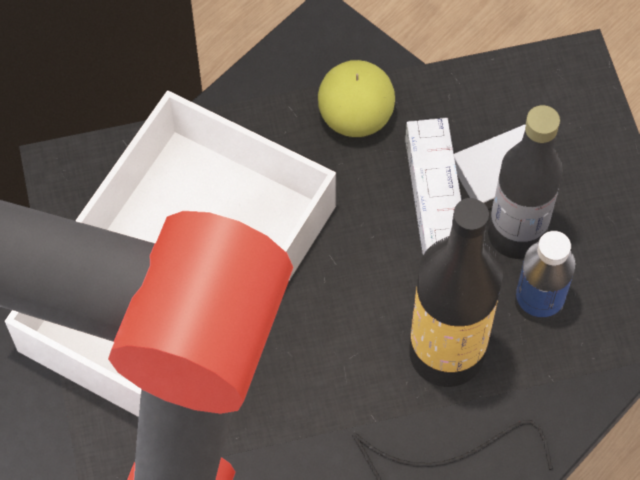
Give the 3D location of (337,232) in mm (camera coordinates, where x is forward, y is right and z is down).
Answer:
(1705, 18, -8)

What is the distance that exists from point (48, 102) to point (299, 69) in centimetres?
41.8

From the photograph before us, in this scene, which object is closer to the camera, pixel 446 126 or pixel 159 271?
pixel 159 271

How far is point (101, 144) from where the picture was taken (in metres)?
1.753

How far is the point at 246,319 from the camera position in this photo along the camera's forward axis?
3.190ft

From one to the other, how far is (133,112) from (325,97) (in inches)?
24.04

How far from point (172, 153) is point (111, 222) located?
0.104 metres

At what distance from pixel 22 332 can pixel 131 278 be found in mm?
617

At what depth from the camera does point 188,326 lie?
3.129 feet

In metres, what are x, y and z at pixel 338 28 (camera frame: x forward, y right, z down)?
(1.820, 0.021, -0.236)

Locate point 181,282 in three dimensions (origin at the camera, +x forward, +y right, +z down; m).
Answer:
(0.966, -0.082, 0.025)

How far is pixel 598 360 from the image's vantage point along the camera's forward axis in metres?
1.640

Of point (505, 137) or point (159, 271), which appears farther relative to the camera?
point (505, 137)

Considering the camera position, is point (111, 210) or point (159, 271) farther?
point (111, 210)

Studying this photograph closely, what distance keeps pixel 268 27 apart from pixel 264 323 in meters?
1.920

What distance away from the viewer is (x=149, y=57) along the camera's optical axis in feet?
7.198

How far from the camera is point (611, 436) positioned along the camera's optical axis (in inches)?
99.20

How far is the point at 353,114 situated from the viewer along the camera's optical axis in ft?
5.574

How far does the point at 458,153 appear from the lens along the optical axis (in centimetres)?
172.2

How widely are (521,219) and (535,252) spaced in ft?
0.167

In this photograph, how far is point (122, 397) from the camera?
5.204ft
